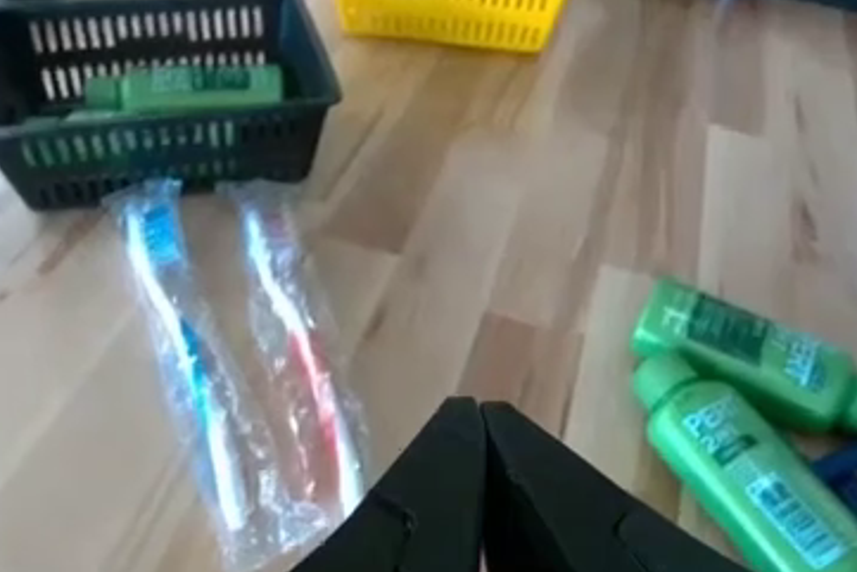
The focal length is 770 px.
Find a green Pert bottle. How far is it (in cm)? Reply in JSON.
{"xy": [805, 542], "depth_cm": 23.6}
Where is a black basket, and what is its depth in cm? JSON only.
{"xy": [51, 43], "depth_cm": 38.4}
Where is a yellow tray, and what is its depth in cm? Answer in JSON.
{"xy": [478, 3], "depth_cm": 45.6}
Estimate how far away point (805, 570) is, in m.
0.232
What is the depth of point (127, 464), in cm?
26.5
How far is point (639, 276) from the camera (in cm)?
35.1
